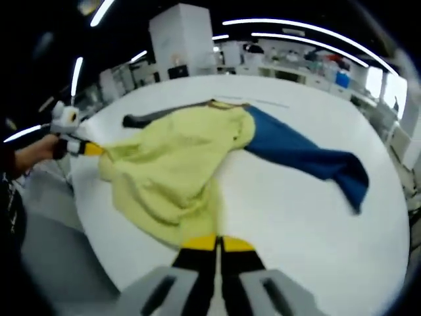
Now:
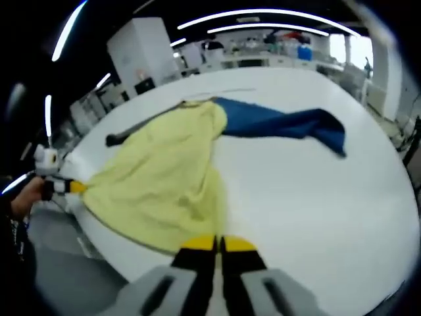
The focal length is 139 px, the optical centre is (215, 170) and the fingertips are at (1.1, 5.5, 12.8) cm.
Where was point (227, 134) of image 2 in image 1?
[248, 150]
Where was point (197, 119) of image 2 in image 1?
[223, 123]
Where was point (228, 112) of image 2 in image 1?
[257, 126]
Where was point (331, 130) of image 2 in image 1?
[355, 181]
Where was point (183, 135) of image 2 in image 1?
[203, 136]
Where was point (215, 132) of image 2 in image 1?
[237, 144]
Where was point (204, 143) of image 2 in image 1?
[222, 151]
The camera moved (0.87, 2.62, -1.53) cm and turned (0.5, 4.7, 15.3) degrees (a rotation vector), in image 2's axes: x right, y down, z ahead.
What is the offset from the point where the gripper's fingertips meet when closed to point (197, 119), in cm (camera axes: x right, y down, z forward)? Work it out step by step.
Same point in image 1: (223, 123)
Lens distortion: small
Corrected for the turn = (223, 123) rotated by (-0.5, -4.7, -15.3) degrees = (199, 125)
Shift in y = 125 - 119 = 6 px, too small to triangulate
Depth ≈ 29.0 cm
Right of the camera ≈ -4.0 cm
Down from the camera ≈ -11.2 cm
Offset = (right, down, depth) - fingertips = (-4.0, -11.2, 29.0) - (1.1, 5.5, 12.8) = (-5.1, -16.7, 16.2) cm
Between the fingers? no
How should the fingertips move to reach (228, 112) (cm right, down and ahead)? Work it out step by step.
Same point in image 1: (257, 126)
Lens distortion: small
Corrected for the turn = (257, 126) rotated by (-0.5, -4.7, -15.3) degrees = (232, 120)
Shift in y = 120 - 112 = 8 px, too small to triangulate
Depth ≈ 29.0 cm
Right of the camera ≈ 2.8 cm
Down from the camera ≈ -13.0 cm
Offset = (right, down, depth) - fingertips = (2.8, -13.0, 29.0) - (1.1, 5.5, 12.8) = (1.7, -18.5, 16.2) cm
Between the fingers? no
